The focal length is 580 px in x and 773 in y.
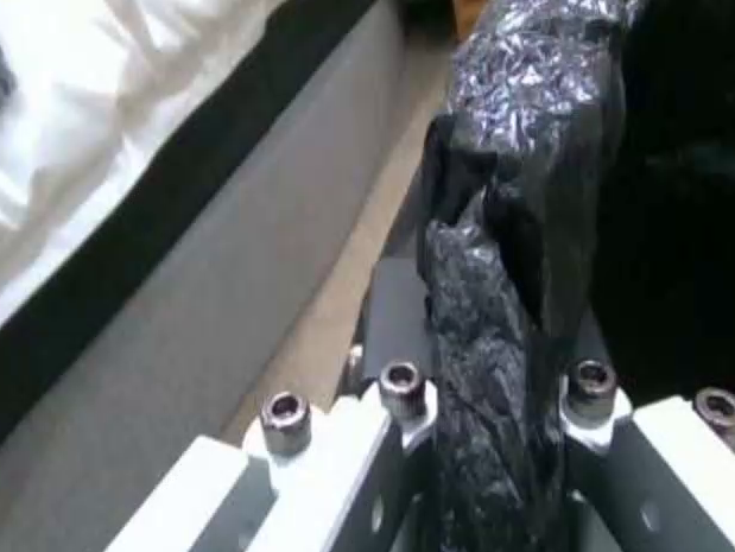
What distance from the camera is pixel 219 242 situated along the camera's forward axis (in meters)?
0.700

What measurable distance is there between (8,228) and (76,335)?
0.434 ft

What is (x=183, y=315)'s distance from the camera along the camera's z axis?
656mm

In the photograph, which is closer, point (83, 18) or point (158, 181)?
point (83, 18)

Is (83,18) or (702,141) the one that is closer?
(702,141)

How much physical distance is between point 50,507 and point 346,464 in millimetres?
549

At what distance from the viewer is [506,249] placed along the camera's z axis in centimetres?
9.5

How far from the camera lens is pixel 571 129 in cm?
9.6

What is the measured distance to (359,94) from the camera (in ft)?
3.386

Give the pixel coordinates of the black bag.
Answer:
(528, 196)

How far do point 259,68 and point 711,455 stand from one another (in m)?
0.762

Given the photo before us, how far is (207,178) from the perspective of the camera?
68.6 cm

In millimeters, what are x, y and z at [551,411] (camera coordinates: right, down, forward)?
(30, 16, 92)

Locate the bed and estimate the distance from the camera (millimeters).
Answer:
(78, 43), 463 millimeters

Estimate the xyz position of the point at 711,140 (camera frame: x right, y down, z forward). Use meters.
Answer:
(0.114, -0.034, 0.183)

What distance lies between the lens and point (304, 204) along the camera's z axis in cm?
84.9

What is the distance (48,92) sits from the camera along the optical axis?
1.433ft

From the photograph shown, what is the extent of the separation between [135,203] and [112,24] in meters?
0.138
